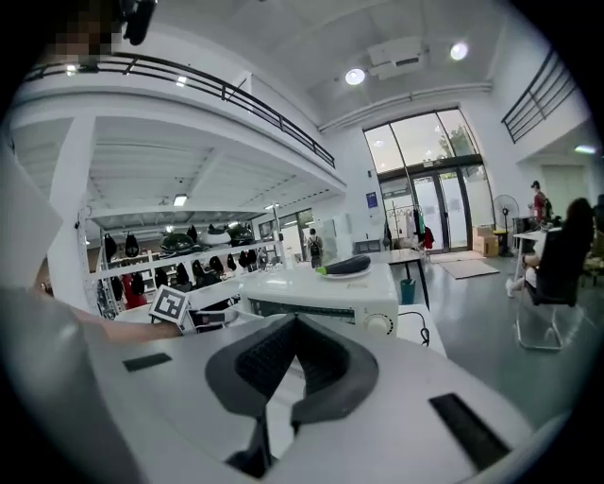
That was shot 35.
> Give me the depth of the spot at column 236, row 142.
Roughly 135cm from the viewpoint.
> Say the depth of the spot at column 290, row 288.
37cm, roughly.
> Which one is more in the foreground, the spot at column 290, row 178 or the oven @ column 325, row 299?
The oven @ column 325, row 299 is closest.
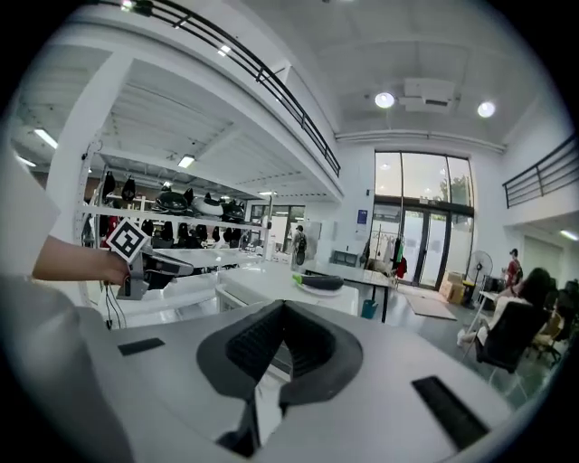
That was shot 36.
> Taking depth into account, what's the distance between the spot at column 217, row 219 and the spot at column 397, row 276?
It comes to 452cm.
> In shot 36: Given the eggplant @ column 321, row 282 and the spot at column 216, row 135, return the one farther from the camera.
The spot at column 216, row 135 lies farther out.
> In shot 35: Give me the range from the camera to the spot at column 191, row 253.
Estimated at 106cm.
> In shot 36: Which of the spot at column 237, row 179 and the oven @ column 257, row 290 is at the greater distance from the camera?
The spot at column 237, row 179 is farther.
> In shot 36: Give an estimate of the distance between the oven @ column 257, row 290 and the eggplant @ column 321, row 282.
Looks like 18cm.
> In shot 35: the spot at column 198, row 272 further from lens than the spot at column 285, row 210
No
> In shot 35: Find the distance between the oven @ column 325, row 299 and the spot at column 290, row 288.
They're about 12cm apart.
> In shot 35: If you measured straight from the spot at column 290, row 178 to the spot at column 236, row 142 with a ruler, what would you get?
Around 196cm, point to point.
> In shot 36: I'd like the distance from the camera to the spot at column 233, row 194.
Roughly 184cm from the viewpoint.
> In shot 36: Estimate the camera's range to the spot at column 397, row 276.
320cm, roughly.
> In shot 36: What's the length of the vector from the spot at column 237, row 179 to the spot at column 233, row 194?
About 255cm apart.
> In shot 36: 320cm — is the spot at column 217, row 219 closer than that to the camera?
Yes
